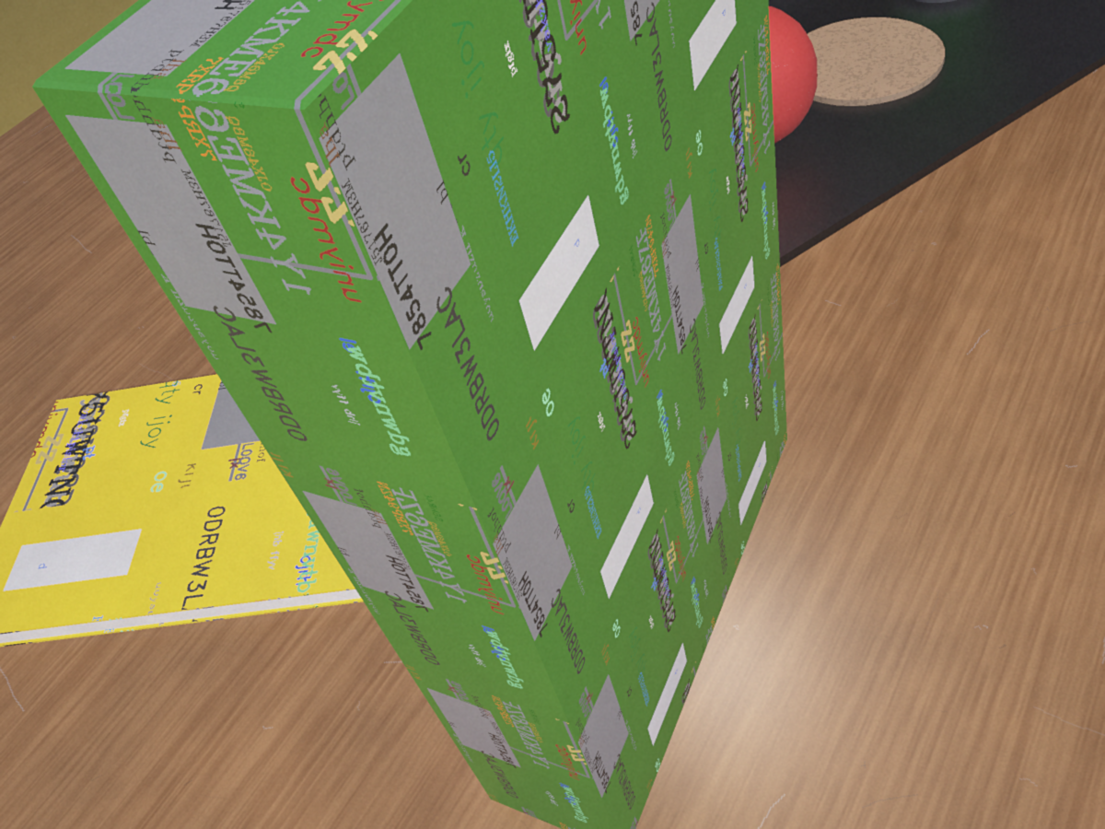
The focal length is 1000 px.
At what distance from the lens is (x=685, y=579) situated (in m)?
0.34

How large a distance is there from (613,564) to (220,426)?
0.31m

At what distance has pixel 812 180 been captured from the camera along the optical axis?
0.56 m

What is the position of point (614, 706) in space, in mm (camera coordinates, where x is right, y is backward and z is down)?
(19, -299, 88)

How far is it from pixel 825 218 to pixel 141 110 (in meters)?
0.44

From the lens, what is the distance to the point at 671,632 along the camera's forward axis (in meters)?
0.34

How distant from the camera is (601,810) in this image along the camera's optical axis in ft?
1.03

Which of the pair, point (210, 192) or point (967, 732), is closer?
point (210, 192)

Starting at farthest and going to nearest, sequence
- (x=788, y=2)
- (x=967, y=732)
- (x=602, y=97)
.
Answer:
(x=788, y=2) → (x=967, y=732) → (x=602, y=97)

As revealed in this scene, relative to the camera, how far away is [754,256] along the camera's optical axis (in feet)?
1.12

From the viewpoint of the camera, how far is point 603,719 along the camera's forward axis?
0.29 meters

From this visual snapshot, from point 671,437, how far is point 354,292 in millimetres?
157

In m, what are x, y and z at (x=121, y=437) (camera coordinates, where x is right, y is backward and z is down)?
(-0.227, -0.524, 0.012)

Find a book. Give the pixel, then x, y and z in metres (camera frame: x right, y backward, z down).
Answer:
(156, 520), at (-0.190, -0.479, 0.051)

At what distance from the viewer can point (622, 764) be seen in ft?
1.04

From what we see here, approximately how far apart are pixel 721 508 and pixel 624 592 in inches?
3.61

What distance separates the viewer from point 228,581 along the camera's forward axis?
1.459 ft

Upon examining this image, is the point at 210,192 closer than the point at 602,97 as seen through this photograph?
Yes
